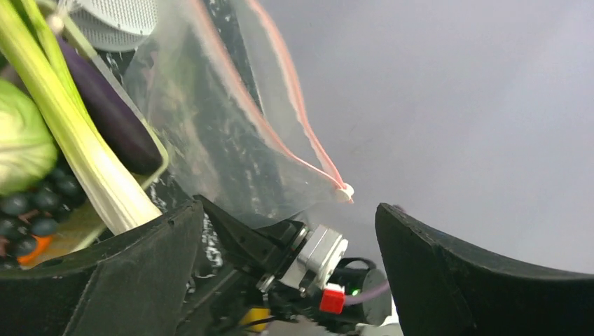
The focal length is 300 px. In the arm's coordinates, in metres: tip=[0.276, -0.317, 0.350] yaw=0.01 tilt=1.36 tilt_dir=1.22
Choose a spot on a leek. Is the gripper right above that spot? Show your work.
Leek: pixel (125, 206)
Where the gripper would land: (55, 227)
Offset right in the image ≈ 0.033 m
Offset up in the image ≈ 0.020 m
Image right, in the arm's axes = (cos(yaw), sin(yaw)) = (cos(0.01), sin(0.01)) = (1.000, 0.010)
Image up, in the arm's axes = (-sin(yaw), cos(yaw)) = (-0.010, 1.000)
Move = offset right × image right + offset up × image up = 0.033 × (1.000, 0.010) + 0.020 × (-0.010, 1.000) = (0.033, 0.020) m
Target = tip + move = (0.276, -0.317) + (0.033, 0.020) = (0.309, -0.297) m
Distance to move = √(0.033² + 0.020²) = 0.039 m
Lined up (within 0.02 m)? 0.039 ≥ 0.02, so no
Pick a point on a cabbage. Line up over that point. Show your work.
Cabbage: pixel (27, 145)
Where the gripper would land: (55, 227)
Offset right in the image ≈ -0.043 m
Offset up in the image ≈ 0.059 m
Image right, in the arm's axes = (cos(yaw), sin(yaw)) = (cos(0.01), sin(0.01)) = (1.000, 0.010)
Image up, in the arm's axes = (-sin(yaw), cos(yaw)) = (-0.010, 1.000)
Move = offset right × image right + offset up × image up = -0.043 × (1.000, 0.010) + 0.059 × (-0.010, 1.000) = (-0.044, 0.059) m
Target = tip + move = (0.276, -0.317) + (-0.044, 0.059) = (0.232, -0.258) m
Distance to move = √((-0.044)² + 0.059²) = 0.074 m
Lined up to begin with (within 0.02 m)? 0.074 ≥ 0.02, so no
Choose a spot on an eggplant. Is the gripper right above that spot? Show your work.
Eggplant: pixel (122, 129)
Where the gripper would land: (55, 227)
Offset right in the image ≈ 0.039 m
Offset up in the image ≈ 0.108 m
Image right, in the arm's axes = (cos(yaw), sin(yaw)) = (cos(0.01), sin(0.01)) = (1.000, 0.010)
Image up, in the arm's axes = (-sin(yaw), cos(yaw)) = (-0.010, 1.000)
Move = offset right × image right + offset up × image up = 0.039 × (1.000, 0.010) + 0.108 × (-0.010, 1.000) = (0.038, 0.108) m
Target = tip + move = (0.276, -0.317) + (0.038, 0.108) = (0.314, -0.209) m
Distance to move = √(0.038² + 0.108²) = 0.114 m
Lined up (within 0.02 m)? 0.114 ≥ 0.02, so no
